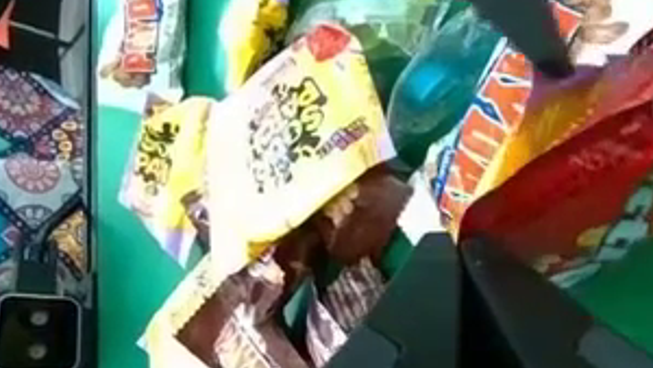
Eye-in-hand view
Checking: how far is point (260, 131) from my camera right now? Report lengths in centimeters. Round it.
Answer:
25
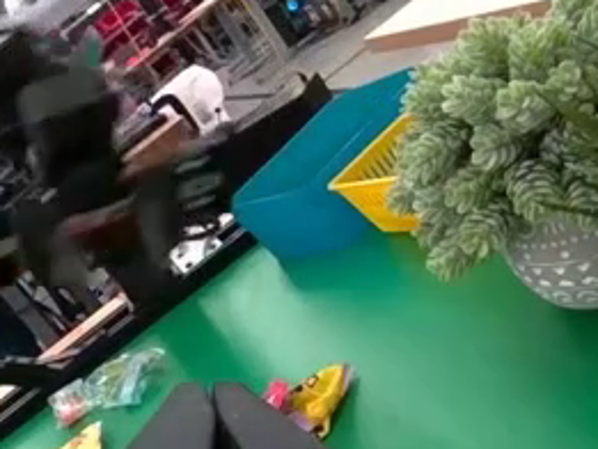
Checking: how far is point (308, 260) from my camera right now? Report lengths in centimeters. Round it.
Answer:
65
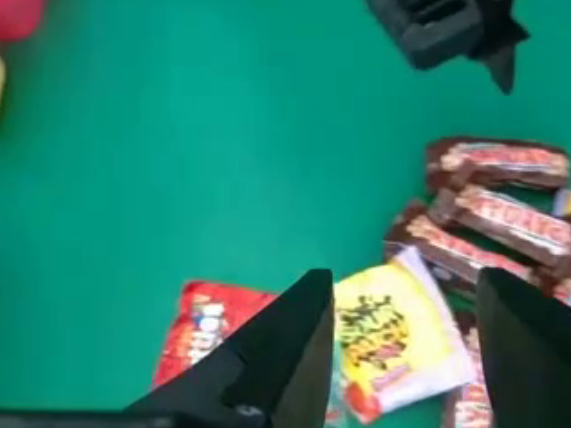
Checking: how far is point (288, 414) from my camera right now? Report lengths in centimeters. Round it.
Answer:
7
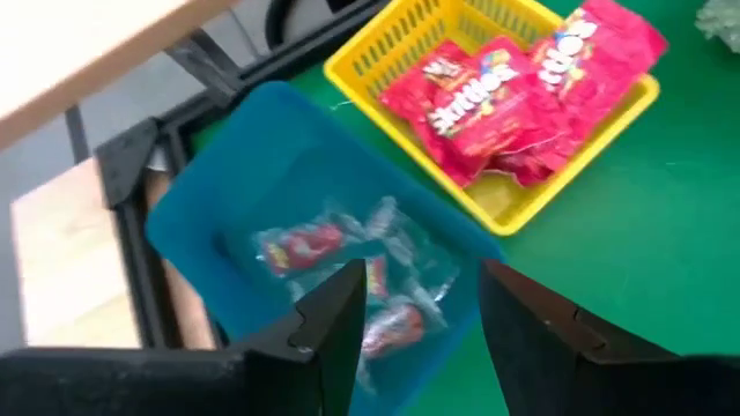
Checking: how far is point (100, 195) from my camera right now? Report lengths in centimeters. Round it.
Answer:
33
